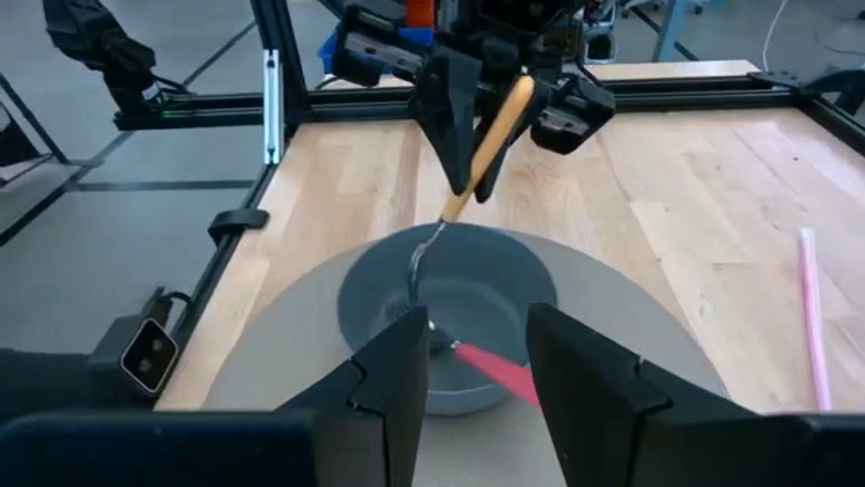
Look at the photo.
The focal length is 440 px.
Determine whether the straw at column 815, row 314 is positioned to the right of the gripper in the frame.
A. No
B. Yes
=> B.
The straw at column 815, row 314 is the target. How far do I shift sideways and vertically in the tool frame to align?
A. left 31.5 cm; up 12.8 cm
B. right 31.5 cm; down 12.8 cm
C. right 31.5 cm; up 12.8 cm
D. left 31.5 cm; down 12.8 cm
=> B.
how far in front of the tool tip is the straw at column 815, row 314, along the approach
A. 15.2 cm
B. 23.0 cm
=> B.
